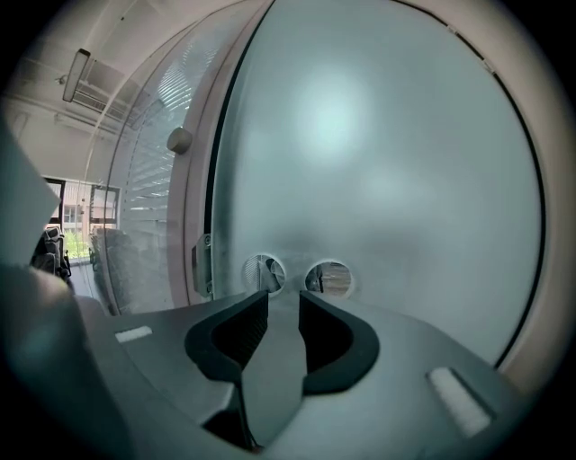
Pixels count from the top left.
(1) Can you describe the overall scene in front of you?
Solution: You are facing a large frosted panel with two round holes near its bottom, and your dark gripper fingers are in front of it. To the left, a clear panel and a pale frame lead to a bright room with windows and a ceiling light.
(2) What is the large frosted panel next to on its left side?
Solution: It is next to a pale frame with a clear, see-through panel beyond it.
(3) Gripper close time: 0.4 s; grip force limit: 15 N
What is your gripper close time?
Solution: Your gripper close time is 0.4 s.
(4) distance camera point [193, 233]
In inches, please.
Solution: 5.0 inches
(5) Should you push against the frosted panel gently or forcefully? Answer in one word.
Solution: Gently
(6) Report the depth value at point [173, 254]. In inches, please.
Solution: 5.1 inches
